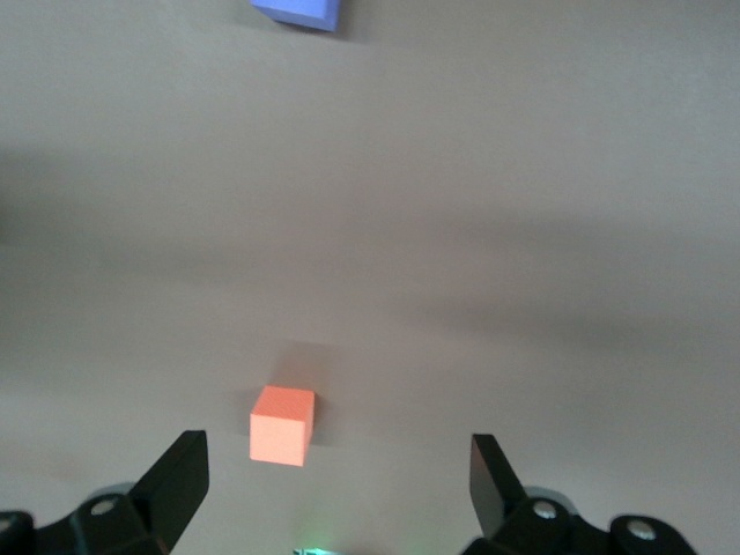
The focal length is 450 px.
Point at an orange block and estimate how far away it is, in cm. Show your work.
Position in the image: (283, 427)
Edges: (276, 462), (286, 388)
Apparent size = sqrt((286 - 276)^2 + (462 - 388)^2) = 75 px
Real size ≈ 8.4 cm
Distance = focal length * real size / apparent size = 450 * 8.4 / 75 = 50.4 cm
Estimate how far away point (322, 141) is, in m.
0.44
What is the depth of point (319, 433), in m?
0.57
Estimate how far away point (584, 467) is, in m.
0.56
